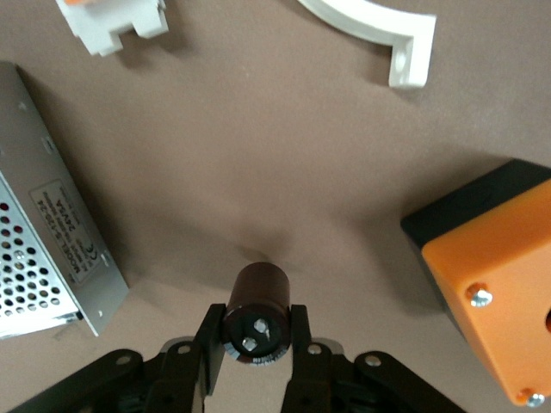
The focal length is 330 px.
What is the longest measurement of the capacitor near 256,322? 5.0cm
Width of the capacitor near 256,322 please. 2.6cm
